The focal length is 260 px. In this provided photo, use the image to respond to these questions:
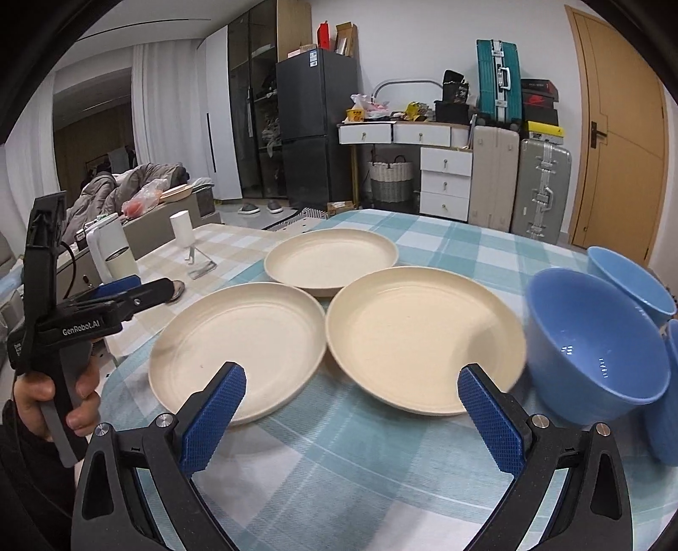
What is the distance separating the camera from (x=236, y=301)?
0.314m

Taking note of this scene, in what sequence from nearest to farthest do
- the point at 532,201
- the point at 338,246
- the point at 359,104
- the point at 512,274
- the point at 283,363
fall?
the point at 283,363
the point at 512,274
the point at 338,246
the point at 532,201
the point at 359,104

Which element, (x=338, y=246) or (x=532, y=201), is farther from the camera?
(x=532, y=201)

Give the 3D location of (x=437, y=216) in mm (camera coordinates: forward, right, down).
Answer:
(2008, 711, -624)

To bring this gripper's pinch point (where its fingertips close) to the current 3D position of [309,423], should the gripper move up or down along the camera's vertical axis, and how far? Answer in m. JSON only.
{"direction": "down", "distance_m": 0.070}

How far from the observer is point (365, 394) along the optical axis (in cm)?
21.5

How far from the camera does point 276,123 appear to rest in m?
2.375

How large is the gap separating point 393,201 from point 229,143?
2.306 metres

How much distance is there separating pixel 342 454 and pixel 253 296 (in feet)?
0.733

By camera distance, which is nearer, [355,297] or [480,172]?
[355,297]

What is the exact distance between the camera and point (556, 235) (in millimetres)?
1457

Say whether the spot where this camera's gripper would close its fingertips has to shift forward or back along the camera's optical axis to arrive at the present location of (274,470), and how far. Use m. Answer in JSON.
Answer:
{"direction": "forward", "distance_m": 0.023}

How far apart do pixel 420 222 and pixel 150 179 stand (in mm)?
1886

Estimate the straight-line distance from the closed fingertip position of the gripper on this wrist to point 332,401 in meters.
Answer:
0.099

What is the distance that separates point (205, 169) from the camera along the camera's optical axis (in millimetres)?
3055

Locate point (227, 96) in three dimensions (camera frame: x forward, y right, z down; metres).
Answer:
(2.275, -1.546, -2.450)

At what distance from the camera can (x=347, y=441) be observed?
0.176 metres

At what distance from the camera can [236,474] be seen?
14.4cm

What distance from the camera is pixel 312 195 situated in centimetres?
251.1

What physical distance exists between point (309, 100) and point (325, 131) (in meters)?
0.379

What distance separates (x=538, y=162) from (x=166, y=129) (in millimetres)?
4148

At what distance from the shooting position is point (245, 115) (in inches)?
95.33

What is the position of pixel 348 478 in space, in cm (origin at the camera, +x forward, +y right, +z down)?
(14.9, -0.2, 13.1)

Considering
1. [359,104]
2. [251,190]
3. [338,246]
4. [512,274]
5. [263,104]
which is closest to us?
[512,274]

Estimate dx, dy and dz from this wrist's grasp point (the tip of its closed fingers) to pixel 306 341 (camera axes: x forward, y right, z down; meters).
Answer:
(0.128, -0.047, 0.013)

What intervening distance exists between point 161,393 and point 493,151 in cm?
205.2

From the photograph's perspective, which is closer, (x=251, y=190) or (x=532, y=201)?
(x=532, y=201)
